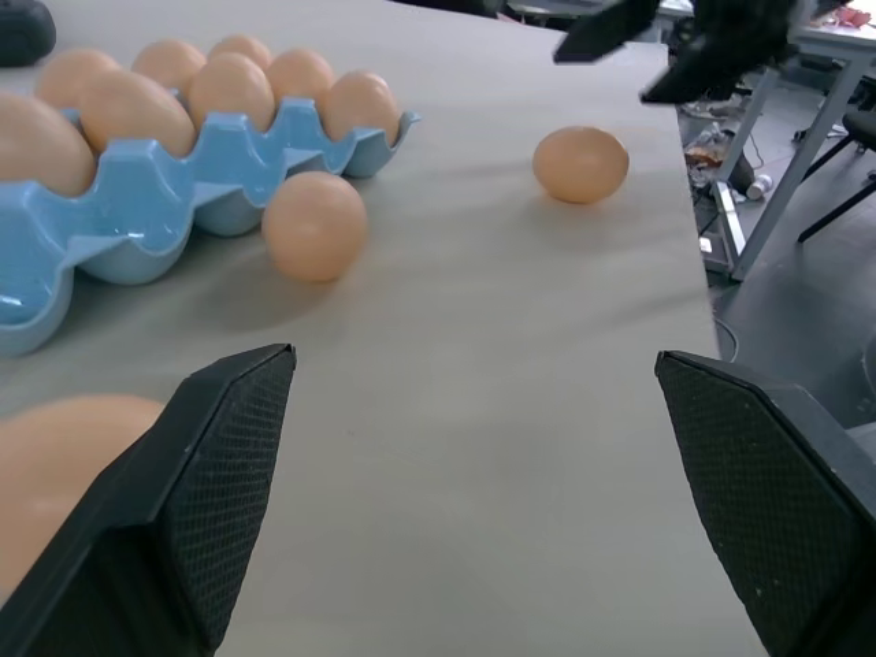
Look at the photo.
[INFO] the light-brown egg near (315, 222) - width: 3.7 cm
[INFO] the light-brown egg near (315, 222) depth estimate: 19.7 cm
